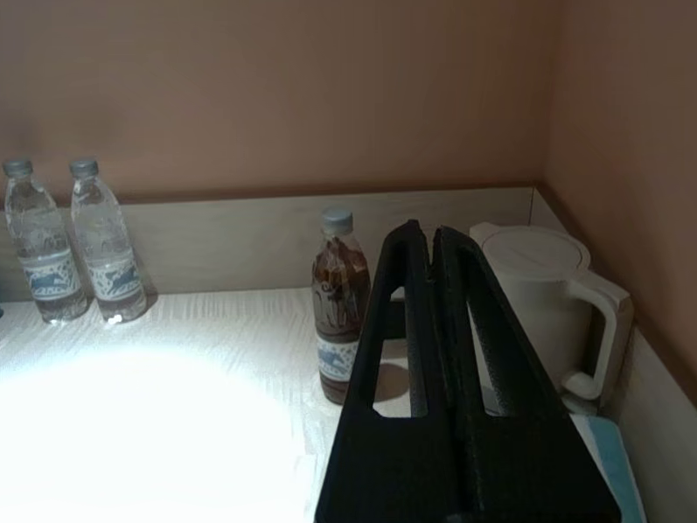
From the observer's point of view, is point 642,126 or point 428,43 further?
point 428,43

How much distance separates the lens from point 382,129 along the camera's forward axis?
2.507 ft

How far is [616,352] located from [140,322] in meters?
0.637

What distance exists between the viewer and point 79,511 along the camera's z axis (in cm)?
56.0

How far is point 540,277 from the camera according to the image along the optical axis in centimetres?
52.1

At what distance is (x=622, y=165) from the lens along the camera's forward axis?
545 mm

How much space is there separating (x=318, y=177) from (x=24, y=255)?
1.344ft

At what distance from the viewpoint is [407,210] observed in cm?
79.6

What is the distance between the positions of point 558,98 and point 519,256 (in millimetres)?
278

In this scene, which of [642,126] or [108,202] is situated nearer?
[642,126]

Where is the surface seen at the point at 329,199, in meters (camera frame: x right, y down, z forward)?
(-0.027, -0.085, 0.793)

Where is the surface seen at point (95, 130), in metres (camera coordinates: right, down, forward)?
(-0.336, -0.174, 0.776)

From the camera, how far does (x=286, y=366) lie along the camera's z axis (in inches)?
28.51

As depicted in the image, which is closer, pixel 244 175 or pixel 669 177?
pixel 669 177

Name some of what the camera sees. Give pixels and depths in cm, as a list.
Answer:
- tabletop (91, 424): 66.0 cm

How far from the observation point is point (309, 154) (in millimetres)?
787

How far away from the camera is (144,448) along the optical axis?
24.61 inches

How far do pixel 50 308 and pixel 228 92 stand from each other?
40.2 centimetres
